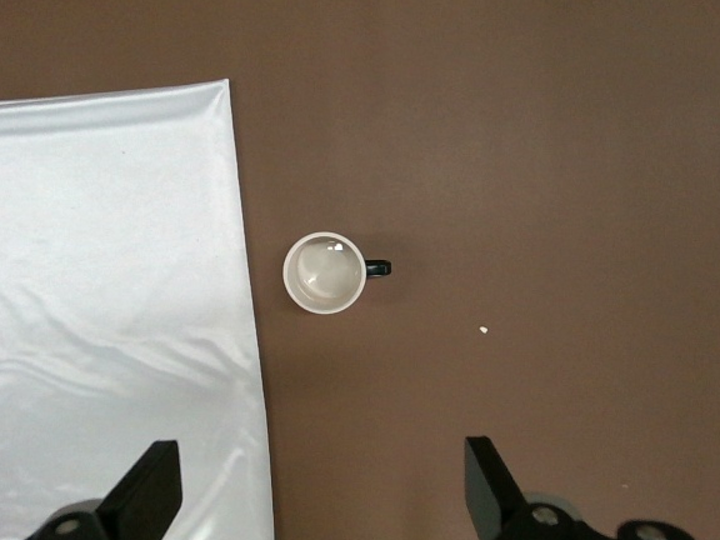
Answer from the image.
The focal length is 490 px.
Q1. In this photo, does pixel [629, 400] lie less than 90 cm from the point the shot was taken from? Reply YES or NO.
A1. YES.

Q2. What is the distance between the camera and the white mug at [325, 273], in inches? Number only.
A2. 25.1

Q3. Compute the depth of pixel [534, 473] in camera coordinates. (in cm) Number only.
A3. 66.1

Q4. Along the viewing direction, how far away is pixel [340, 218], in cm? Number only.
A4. 63.3

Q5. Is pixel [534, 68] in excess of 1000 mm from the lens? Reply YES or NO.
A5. NO.

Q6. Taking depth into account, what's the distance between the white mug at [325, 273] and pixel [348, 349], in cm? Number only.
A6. 10.7

